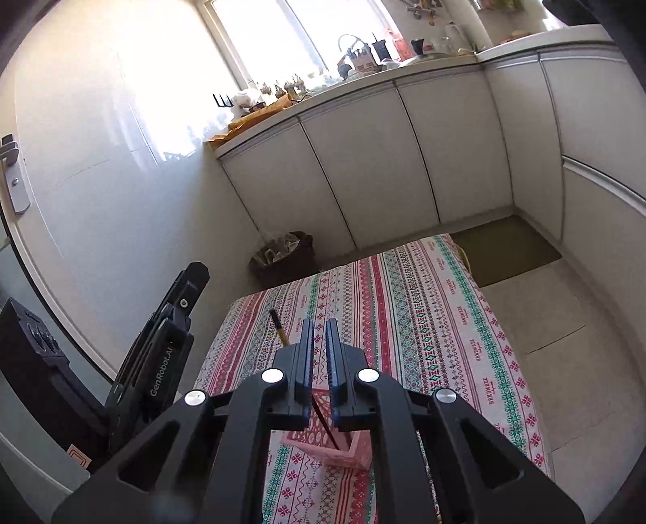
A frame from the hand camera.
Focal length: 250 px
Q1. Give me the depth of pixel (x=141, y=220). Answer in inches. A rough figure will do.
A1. I'd say 22 in.

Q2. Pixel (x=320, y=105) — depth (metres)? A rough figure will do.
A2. The camera is 0.81 m from pixel (x=320, y=105).

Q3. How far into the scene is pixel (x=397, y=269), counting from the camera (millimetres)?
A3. Close to 521 mm.

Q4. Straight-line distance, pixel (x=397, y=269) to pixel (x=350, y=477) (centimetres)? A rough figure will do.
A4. Best guess: 41 cm.

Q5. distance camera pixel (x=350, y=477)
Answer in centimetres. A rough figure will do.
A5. Roughly 22 cm.

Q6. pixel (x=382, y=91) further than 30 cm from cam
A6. Yes.

